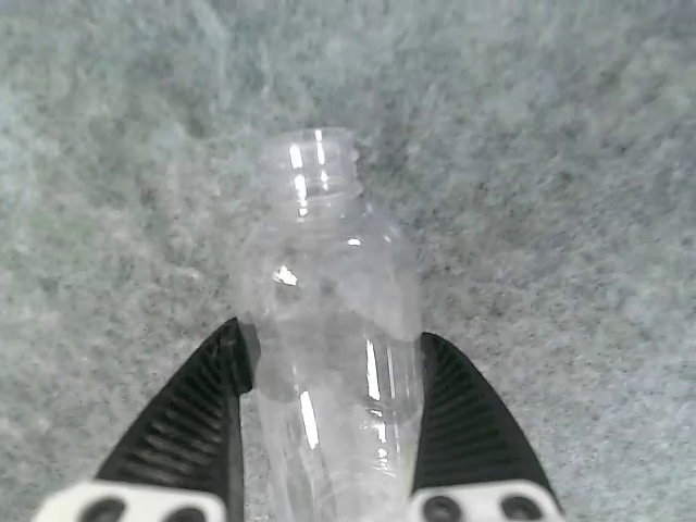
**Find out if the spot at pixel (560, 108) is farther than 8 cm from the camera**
yes

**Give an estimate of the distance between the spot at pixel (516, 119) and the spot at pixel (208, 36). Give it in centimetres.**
7.4 cm

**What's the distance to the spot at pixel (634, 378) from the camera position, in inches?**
5.9 in

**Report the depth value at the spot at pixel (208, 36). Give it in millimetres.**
110 mm

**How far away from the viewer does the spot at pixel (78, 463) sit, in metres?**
0.156 m

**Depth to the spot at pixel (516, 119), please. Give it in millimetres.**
119 mm

